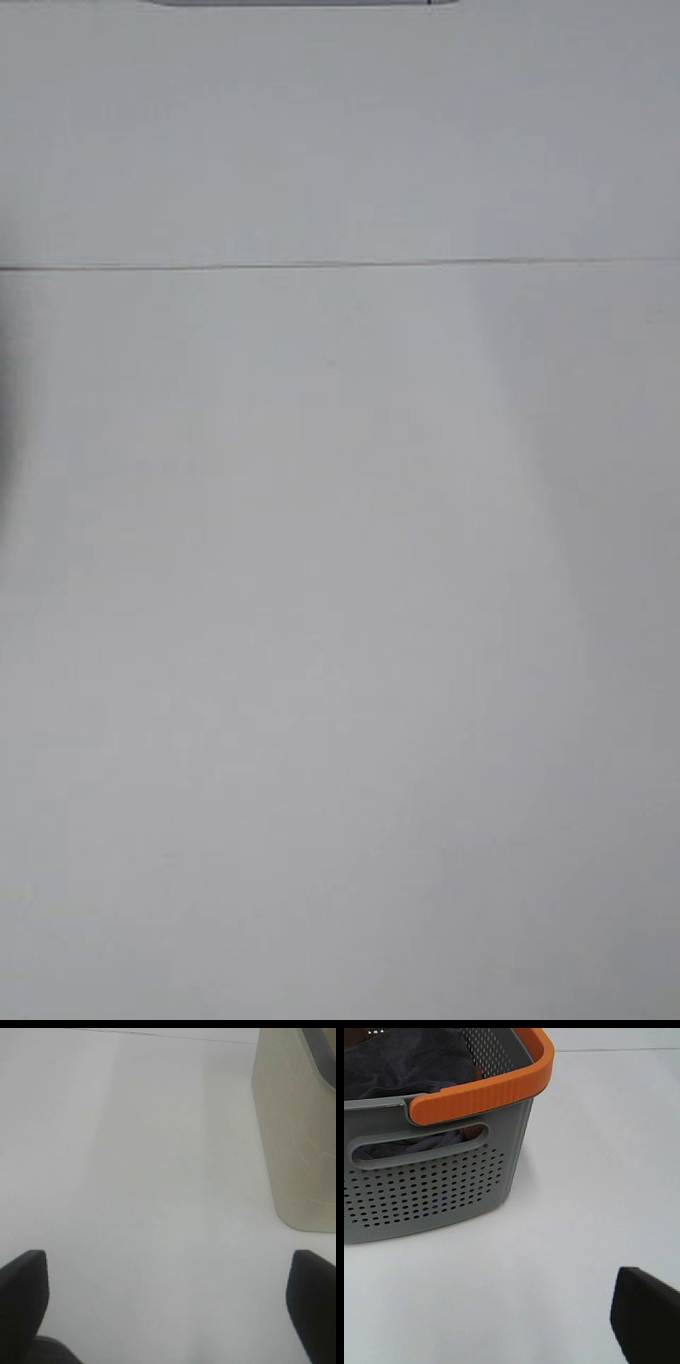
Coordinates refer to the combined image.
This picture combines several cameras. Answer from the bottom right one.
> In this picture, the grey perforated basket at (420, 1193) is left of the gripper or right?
left
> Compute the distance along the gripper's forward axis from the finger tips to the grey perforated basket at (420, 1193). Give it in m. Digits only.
0.246
